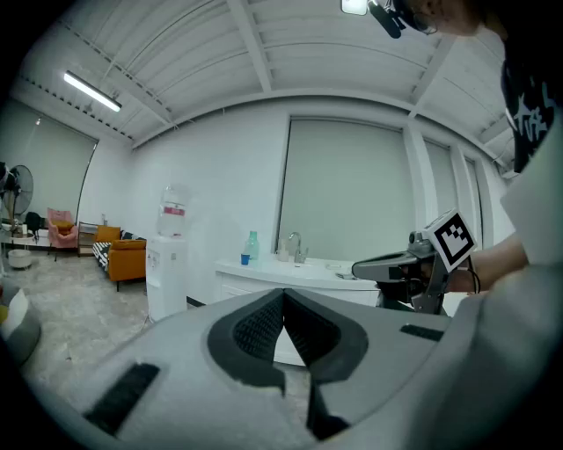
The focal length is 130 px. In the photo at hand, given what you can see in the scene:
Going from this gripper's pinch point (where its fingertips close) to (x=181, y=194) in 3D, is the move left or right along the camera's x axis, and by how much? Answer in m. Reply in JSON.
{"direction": "left", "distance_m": 0.902}

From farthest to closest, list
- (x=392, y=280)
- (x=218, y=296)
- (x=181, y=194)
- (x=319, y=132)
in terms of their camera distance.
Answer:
(x=319, y=132)
(x=181, y=194)
(x=218, y=296)
(x=392, y=280)

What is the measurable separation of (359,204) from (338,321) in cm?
144.5

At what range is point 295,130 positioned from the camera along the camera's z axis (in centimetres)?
148.8

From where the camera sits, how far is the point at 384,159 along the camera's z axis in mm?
1258

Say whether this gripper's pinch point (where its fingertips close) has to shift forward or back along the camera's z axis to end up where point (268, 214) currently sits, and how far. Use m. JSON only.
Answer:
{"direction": "forward", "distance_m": 1.146}

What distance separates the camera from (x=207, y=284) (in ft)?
4.26

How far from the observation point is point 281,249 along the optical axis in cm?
114.1

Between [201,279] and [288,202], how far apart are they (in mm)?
1316

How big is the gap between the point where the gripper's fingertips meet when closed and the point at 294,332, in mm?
39

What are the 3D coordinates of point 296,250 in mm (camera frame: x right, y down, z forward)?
(125, 231, 1115)

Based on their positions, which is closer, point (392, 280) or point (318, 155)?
point (392, 280)

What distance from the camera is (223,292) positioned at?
742mm

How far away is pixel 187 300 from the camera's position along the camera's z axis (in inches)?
52.35

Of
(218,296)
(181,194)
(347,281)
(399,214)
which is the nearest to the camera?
(347,281)

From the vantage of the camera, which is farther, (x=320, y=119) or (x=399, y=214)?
(x=320, y=119)

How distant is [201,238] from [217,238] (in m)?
0.24

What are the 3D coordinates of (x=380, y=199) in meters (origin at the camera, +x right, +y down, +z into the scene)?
(1.053, -0.267, 1.226)

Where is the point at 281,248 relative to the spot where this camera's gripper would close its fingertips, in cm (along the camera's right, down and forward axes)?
(-1.0, 16.0, 103.8)

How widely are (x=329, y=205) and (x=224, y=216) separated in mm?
1095

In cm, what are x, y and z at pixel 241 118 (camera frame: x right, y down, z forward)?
(-55.9, -145.8, 150.4)

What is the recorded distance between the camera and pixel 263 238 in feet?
4.06

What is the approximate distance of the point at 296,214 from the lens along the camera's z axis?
133.9 cm

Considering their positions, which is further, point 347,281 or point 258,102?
point 258,102

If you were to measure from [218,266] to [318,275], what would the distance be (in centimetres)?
59.7

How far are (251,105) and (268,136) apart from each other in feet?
2.48

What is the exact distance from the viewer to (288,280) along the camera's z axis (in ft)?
2.21
